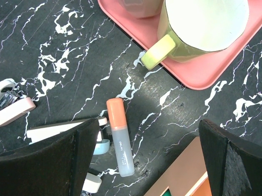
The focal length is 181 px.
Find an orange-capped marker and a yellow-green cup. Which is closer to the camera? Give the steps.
Orange-capped marker: pixel (120, 140), depth: about 26.2 cm
Yellow-green cup: pixel (205, 25), depth: about 16.7 cm
Depths: 16.7 < 26.2
Closer: yellow-green cup
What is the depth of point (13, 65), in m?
0.254
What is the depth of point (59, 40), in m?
0.260
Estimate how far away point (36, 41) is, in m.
0.256
